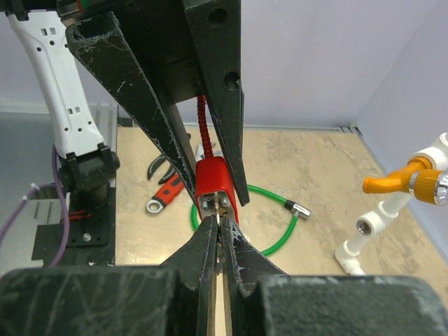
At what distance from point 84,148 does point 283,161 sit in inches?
19.21

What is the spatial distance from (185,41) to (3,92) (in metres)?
0.722

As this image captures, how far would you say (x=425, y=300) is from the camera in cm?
3.1

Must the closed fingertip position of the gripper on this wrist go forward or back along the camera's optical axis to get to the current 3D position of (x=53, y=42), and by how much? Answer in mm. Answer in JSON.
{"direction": "forward", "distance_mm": 249}

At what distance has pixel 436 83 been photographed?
2.397 ft

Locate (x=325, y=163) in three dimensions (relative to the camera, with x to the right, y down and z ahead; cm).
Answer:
(27.1, -1.2, 81.4)

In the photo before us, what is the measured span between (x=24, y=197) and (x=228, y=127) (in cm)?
53.9

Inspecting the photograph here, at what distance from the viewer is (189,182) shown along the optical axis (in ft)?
0.561

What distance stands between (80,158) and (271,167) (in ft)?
1.472

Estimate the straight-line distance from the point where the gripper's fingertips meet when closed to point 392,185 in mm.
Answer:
284

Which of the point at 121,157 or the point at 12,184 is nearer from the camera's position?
the point at 12,184

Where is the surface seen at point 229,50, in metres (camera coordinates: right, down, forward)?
(0.002, -0.050, 0.131)

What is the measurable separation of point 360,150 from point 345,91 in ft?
0.585

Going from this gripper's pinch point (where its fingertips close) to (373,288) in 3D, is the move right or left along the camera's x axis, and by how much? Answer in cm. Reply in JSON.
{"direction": "right", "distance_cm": 1.8}

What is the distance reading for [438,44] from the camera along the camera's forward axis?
72.3 centimetres

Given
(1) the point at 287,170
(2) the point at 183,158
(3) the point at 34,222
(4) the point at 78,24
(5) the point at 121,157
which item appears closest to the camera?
(4) the point at 78,24

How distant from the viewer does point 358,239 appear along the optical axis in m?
0.550

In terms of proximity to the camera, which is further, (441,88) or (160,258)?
(441,88)

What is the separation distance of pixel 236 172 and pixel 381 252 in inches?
24.35

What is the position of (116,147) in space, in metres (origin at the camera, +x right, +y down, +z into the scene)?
(-0.245, -0.047, 0.694)

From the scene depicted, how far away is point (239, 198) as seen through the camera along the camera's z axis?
18.3 centimetres

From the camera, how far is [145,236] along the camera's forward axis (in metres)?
0.563

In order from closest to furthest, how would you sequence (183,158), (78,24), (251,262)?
1. (251,262)
2. (78,24)
3. (183,158)

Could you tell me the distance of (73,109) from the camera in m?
0.438

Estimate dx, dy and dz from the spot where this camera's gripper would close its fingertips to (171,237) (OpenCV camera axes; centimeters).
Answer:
(-9.8, 10.3, 42.5)

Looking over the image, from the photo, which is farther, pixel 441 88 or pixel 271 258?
pixel 441 88

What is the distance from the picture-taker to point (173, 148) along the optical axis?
0.159m
